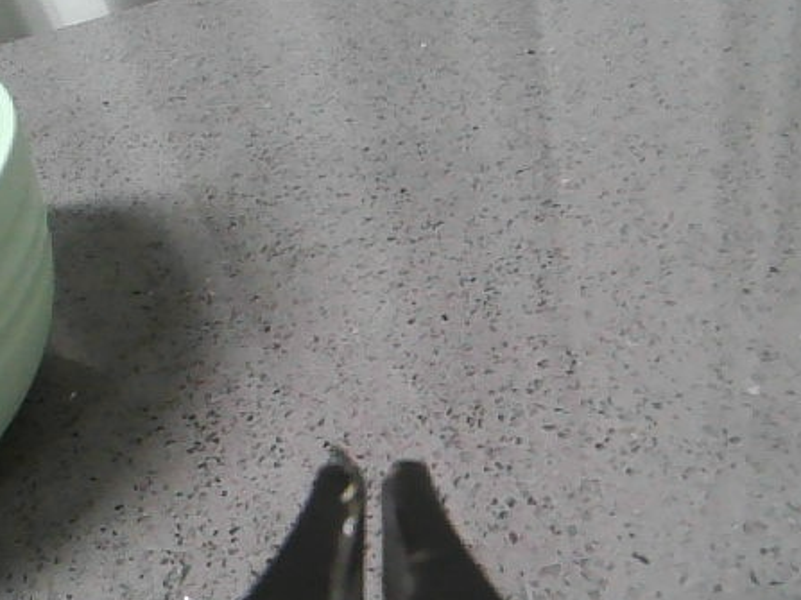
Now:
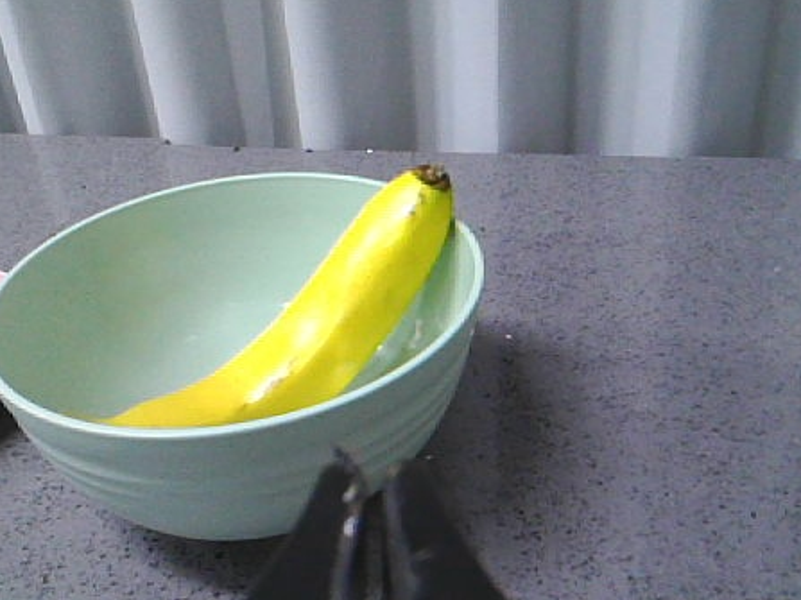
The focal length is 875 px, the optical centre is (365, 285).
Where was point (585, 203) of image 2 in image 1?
[216, 38]
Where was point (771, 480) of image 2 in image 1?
[456, 272]
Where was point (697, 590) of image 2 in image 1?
[400, 427]
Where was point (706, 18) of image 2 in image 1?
out of view
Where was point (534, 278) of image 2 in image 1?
[172, 139]
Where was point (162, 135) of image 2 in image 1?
out of view
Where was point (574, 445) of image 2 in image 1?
[242, 313]
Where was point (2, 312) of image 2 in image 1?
out of view
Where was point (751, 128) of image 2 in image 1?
out of view
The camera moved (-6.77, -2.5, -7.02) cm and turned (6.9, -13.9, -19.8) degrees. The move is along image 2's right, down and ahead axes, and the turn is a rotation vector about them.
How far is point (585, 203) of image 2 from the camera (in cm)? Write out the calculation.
In image 1: (216, 38)
Lens distortion: small
With the camera's turn undone = (216, 38) rotated by (-6.9, 13.9, 19.8) degrees = (499, 149)
Disparity in x = 499 - 585 = -86 px
Pixels from centre = 499 - 365 = 134 px
Depth = (focal length · move right - pixels from centre · move ahead) / disparity = (875 · (-6.77) - 134 · (-7.02)) / (-86) = (-5923.75 - (-940.68)) / (-86) = -4983.07 / (-86) = 57.9 cm
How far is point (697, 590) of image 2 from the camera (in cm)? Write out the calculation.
In image 1: (400, 427)
Lens distortion: small
With the camera's turn undone = (400, 427) rotated by (-6.9, 13.9, 19.8) degrees = (546, 584)
Disparity in x = 546 - 697 = -151 px
Pixels from centre = 546 - 365 = 181 px
Depth = (focal length · move right - pixels from centre · move ahead) / disparity = (875 · (-6.77) - 181 · (-7.02)) / (-151) = (-5923.75 - (-1270.62)) / (-151) = -4653.13 / (-151) = 30.8 cm
